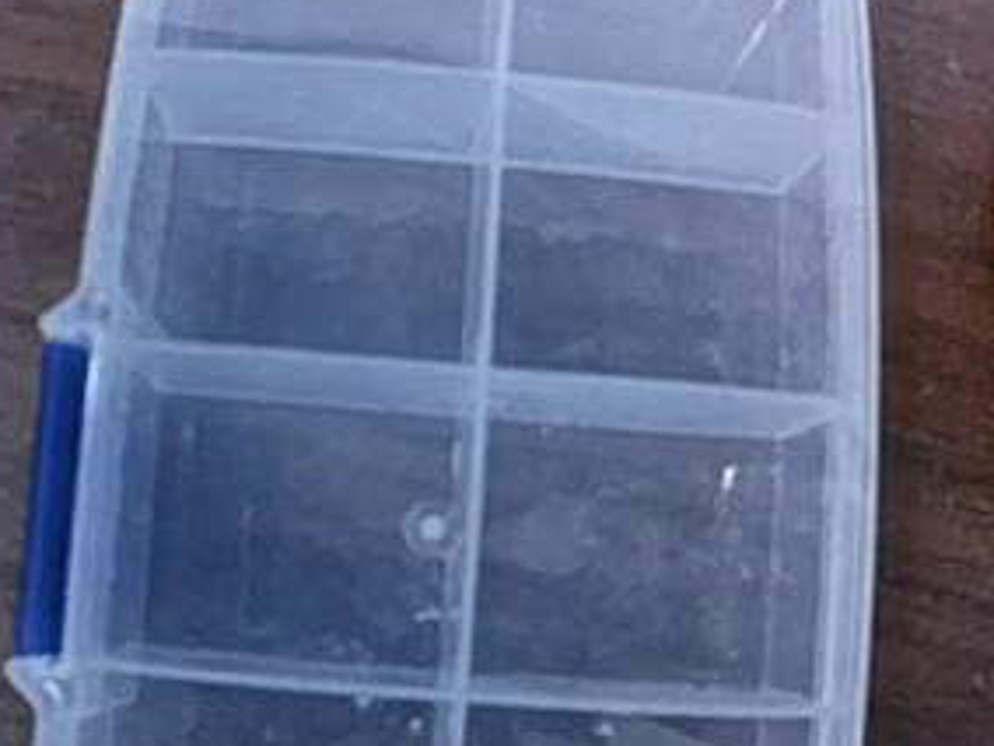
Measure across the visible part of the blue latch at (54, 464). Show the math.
Actual span ≈ 2.4 cm
Endpoints: (35, 658), (66, 344)
Span in the image = sqrt((66 - 35)^2 + (658 - 344)^2) = 316 px
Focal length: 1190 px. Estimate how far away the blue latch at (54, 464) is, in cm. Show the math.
Distance from the camera = focal length * actual span / span in the image = 1190 * 2.4 / 316 = 9.0 cm
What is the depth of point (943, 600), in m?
0.111
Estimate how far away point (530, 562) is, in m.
0.103
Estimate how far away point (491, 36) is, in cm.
10.3
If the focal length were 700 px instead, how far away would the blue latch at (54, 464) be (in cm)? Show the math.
Distance from the camera = focal length * actual span / span in the image = 700 * 2.4 / 316 = 5.3 cm
